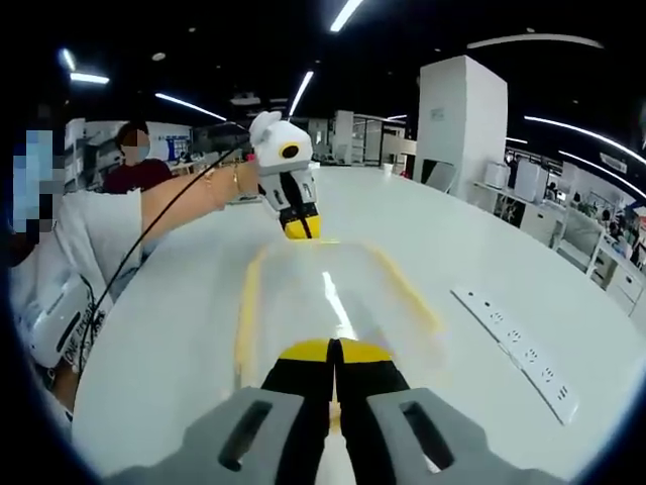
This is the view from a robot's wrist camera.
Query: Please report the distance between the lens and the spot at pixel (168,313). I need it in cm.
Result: About 22.1 centimeters from the camera.
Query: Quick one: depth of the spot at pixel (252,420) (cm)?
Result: The spot at pixel (252,420) sits about 4.4 centimeters away.
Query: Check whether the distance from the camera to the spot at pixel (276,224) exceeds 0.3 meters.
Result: Yes
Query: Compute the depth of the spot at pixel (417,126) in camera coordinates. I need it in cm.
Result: About 306.4 centimeters from the camera.
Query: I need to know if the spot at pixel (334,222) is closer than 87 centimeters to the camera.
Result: Yes
